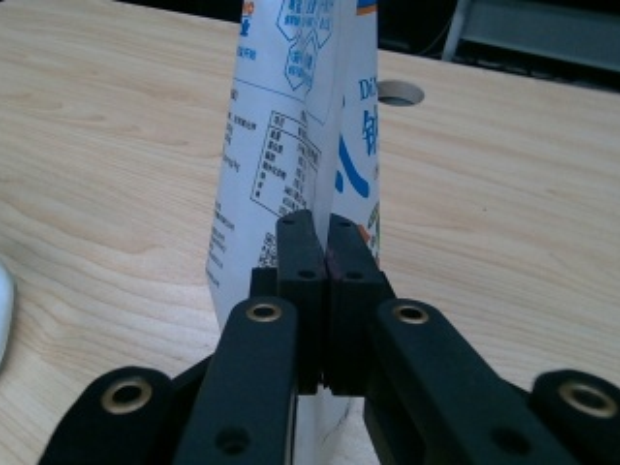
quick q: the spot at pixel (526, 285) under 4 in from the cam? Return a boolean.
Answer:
False
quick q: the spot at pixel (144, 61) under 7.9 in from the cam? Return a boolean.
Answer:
False
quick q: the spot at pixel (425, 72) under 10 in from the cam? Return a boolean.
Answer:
False
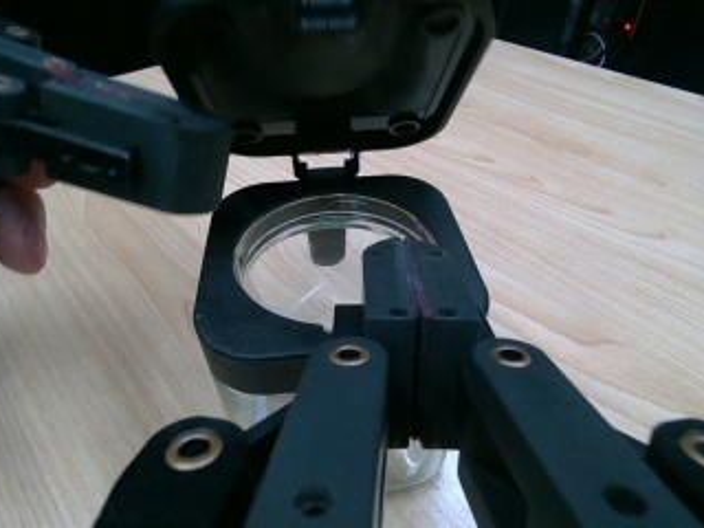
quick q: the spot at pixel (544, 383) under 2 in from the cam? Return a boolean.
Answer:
False
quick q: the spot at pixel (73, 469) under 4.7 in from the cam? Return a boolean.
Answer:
False
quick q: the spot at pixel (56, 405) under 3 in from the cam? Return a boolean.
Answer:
False
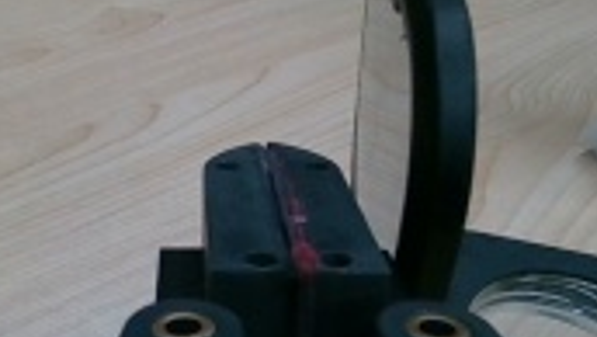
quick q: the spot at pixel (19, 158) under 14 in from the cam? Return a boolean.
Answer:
True
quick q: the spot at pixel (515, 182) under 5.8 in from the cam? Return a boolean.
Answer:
False
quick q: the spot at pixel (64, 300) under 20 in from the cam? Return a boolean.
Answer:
True
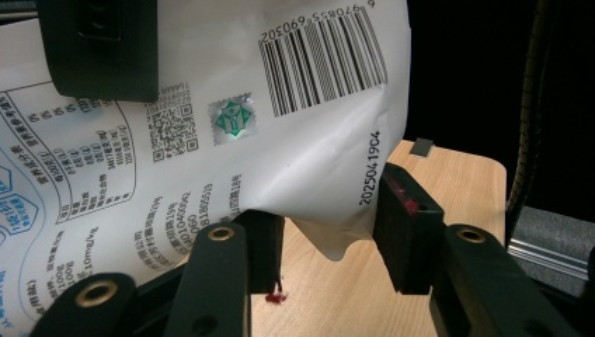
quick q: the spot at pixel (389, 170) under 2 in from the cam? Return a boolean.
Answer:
False
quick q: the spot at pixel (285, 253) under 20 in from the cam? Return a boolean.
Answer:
True
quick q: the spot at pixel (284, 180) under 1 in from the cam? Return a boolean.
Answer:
False
